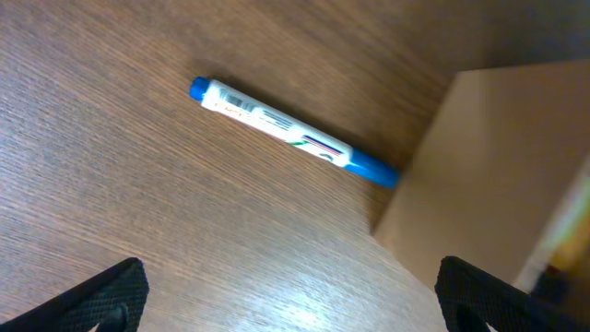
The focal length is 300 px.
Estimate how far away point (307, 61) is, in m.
0.18
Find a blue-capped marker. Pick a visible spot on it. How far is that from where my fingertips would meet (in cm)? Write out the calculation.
Where the fingertips would meet: at (292, 272), depth ≈ 9.5 cm
Blue-capped marker: at (222, 100), depth ≈ 16.0 cm
Ahead = object depth - fingertip depth = 16.0 - 9.5 = 6.5 cm
Right of the fingertips ≈ -3.8 cm
Down from the fingertips ≈ -6.9 cm
Straight-line distance = sqrt(ahead^2 + right^2 + down^2) = sqrt(6.5^2 + (-3.8)^2 + (-6.9)^2) = 10.2 cm
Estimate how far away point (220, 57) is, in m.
0.17
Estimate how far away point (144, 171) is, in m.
0.17
